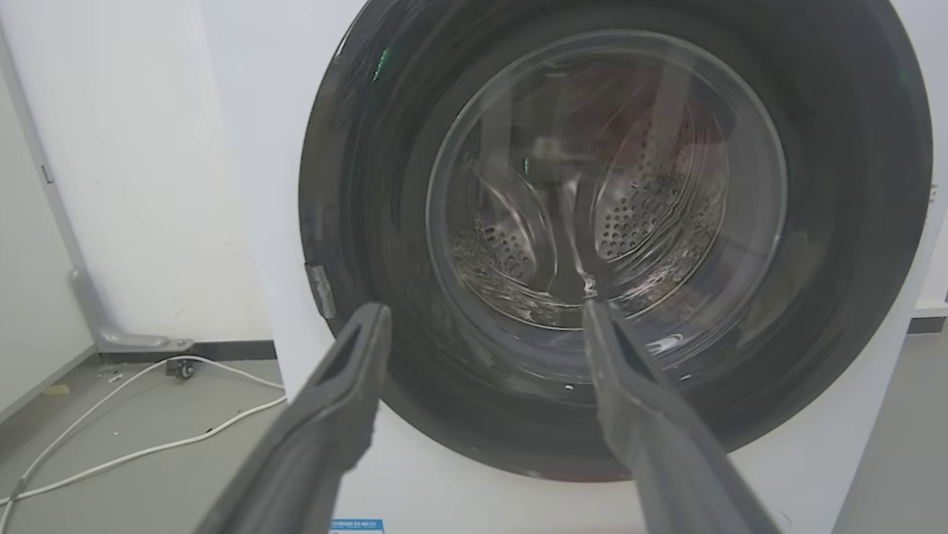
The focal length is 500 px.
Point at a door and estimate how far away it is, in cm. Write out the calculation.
Pixel: (864, 191)
Endpoints: (299, 209), (926, 209)
Span in pixels = 926 − 299 = 627 px
Actual span ≈ 48.5 cm
Distance from the camera = focal length × actual span ÷ span in pixels = 500 × 48.5 ÷ 627 = 38.7 cm
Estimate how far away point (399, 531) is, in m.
0.570
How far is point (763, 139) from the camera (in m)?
0.400
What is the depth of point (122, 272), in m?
1.070
